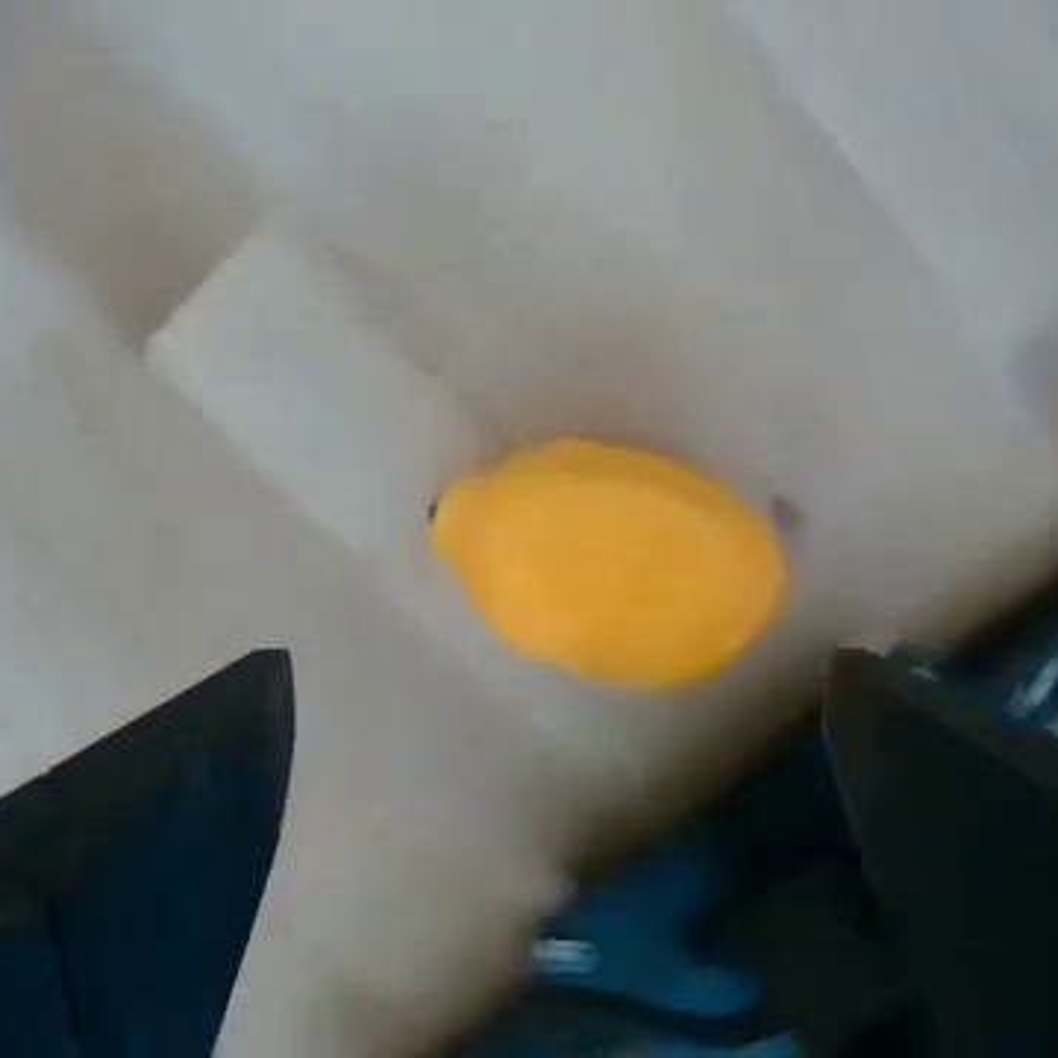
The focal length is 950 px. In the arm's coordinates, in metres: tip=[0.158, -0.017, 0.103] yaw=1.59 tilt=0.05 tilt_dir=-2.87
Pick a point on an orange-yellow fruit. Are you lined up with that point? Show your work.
Orange-yellow fruit: pixel (609, 565)
Where the gripper would land: (540, 495)
Gap right in the picture ≈ 0.013 m
Gap up in the picture ≈ -0.013 m
Picture right, in the arm's axes = (cos(yaw), sin(yaw)) = (cos(1.59), sin(1.59)) = (-0.019, 1.000)
Picture up, in the arm's axes = (-sin(yaw), cos(yaw)) = (-1.000, -0.019)
Move = gap right × picture right + gap up × picture up = 0.013 × (-0.019, 1.000) + (-0.013) × (-1.000, -0.019) = (0.013, 0.013) m
New position = tip + move = (0.158, -0.017) + (0.013, 0.013) = (0.171, -0.004) m
Distance to move = √(0.013² + 0.013²) = 0.018 m
Lined up (within 0.02 m)? 0.018 < 0.02, so yes
